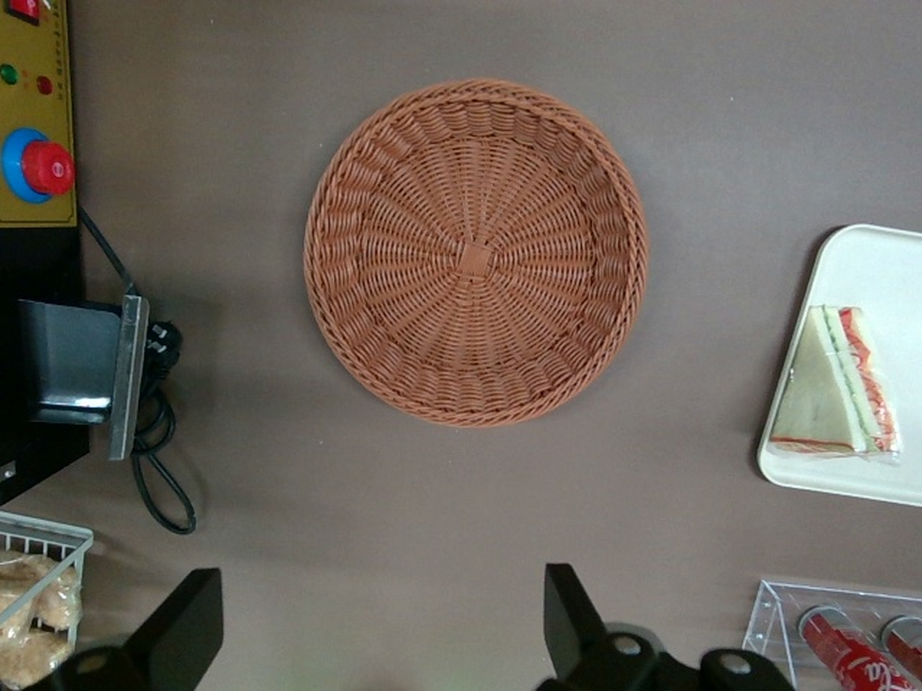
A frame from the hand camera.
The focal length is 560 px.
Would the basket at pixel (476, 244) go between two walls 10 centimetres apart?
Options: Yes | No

No

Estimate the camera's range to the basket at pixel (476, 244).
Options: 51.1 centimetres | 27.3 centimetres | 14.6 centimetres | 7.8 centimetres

51.1 centimetres

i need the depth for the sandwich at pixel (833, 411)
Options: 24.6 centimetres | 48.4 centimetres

48.4 centimetres

